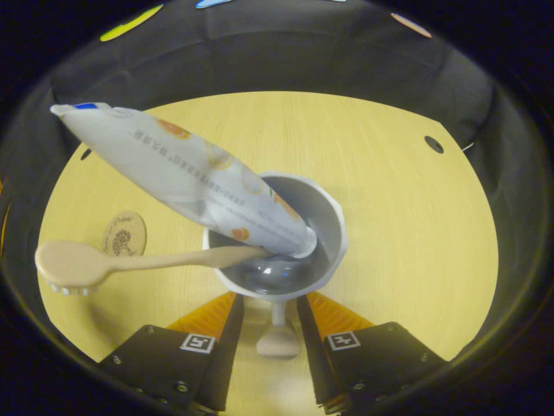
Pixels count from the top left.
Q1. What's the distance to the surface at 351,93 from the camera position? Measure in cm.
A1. 40.3cm

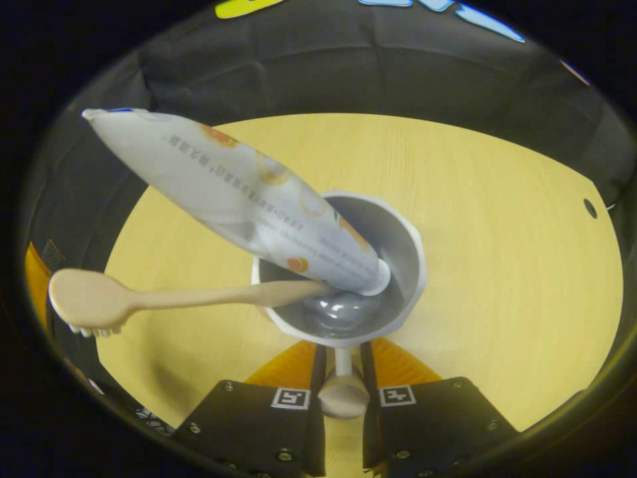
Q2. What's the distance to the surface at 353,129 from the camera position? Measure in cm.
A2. 29.7cm

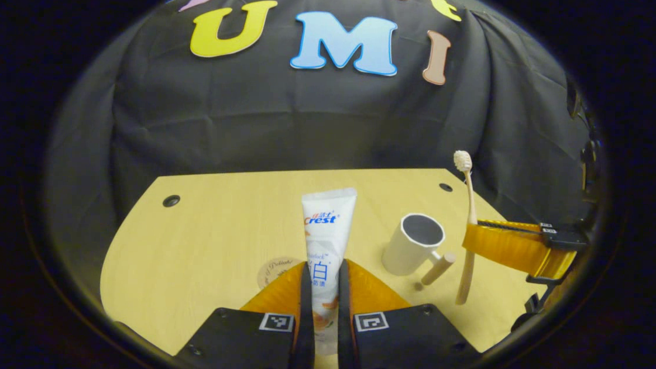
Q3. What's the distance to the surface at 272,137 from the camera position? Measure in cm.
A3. 67.3cm

